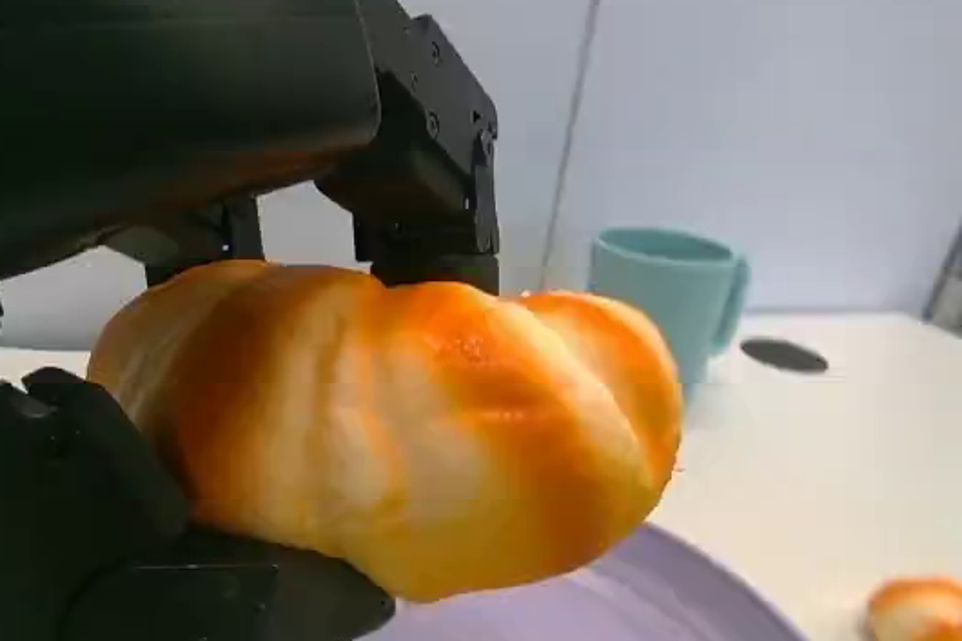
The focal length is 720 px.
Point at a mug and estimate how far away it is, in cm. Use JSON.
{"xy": [681, 278], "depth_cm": 35.5}
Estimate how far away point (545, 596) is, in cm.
26.8
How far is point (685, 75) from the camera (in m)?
0.44
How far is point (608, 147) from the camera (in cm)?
45.6
